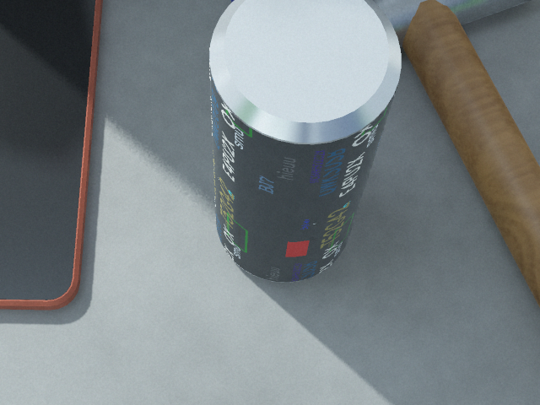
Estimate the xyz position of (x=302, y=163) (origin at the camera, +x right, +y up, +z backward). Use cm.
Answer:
(0.9, 1.1, -28.2)

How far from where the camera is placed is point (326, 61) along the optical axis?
27.5cm

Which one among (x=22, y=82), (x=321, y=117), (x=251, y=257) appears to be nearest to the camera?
(x=321, y=117)

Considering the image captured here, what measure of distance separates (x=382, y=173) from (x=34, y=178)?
0.138 m

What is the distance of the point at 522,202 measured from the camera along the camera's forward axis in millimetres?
380

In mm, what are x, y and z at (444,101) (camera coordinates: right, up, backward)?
(69, 40, -401)

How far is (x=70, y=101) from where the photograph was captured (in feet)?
1.337

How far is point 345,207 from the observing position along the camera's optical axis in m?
0.330

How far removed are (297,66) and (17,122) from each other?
16.8 cm

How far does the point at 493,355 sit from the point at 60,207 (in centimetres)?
17.4

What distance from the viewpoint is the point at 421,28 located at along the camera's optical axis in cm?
40.8

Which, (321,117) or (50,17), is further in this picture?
(50,17)

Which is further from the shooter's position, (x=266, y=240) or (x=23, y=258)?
(x=23, y=258)

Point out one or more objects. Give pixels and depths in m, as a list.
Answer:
- can (296, 127): 0.269 m

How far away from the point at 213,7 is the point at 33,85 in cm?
8.4

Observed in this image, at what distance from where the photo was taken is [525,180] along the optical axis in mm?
383

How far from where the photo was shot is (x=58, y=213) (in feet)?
1.279

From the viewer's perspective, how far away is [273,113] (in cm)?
26.9
